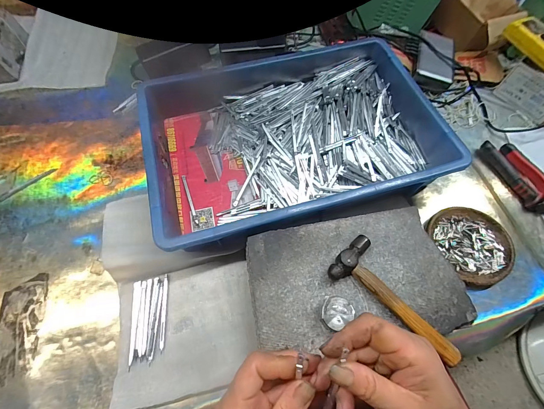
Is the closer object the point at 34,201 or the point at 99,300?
the point at 99,300

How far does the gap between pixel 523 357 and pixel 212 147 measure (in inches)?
40.42

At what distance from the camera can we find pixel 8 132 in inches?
18.94

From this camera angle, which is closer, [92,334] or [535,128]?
[92,334]

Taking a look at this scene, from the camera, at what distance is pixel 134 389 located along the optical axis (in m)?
0.31

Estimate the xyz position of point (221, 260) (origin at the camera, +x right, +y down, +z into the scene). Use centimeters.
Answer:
(-7.2, 8.0, 38.7)

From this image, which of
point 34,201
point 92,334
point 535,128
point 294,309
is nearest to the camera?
point 294,309

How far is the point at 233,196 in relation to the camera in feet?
1.40

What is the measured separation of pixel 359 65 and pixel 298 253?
0.37 meters

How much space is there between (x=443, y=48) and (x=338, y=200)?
438 millimetres

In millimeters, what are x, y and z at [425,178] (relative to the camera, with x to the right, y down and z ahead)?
(204, -34, 360)

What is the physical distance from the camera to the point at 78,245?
0.39 m

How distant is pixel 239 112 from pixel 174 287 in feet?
1.00

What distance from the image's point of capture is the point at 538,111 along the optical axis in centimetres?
49.2

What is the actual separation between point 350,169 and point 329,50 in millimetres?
221

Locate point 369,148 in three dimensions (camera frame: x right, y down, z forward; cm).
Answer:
(15.3, -8.8, 42.5)

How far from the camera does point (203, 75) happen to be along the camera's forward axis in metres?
0.46

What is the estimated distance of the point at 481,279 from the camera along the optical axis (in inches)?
14.28

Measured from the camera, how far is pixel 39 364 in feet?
1.07

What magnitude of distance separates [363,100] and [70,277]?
525 mm

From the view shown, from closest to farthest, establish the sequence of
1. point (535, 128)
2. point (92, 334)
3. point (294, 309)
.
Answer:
point (294, 309)
point (92, 334)
point (535, 128)

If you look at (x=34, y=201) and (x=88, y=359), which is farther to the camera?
(x=34, y=201)

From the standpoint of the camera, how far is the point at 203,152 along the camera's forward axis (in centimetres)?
46.3
